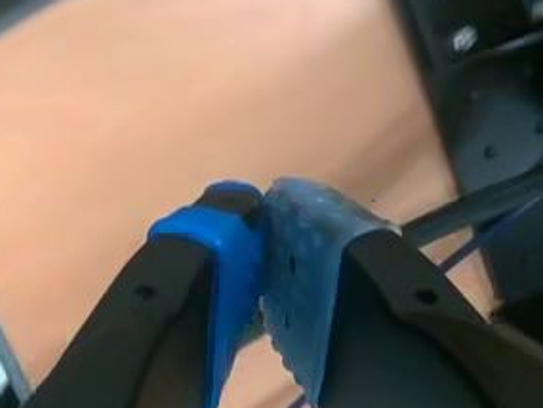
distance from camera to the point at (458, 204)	35.6 cm
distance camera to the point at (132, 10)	34.0 cm
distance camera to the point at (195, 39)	34.9 cm
